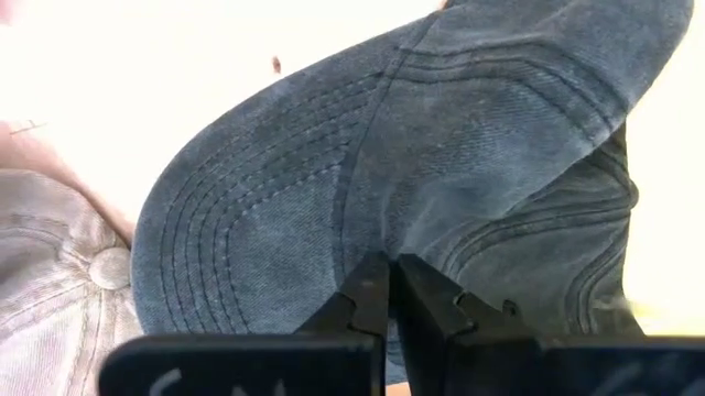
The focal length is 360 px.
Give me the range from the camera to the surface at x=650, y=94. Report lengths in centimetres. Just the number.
13.8
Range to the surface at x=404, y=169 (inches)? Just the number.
4.3
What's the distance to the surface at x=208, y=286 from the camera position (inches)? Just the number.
4.6
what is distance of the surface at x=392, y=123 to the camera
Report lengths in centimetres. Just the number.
10.9
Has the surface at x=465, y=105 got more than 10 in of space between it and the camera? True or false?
False.
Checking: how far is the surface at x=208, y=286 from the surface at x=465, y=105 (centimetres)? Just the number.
9.9
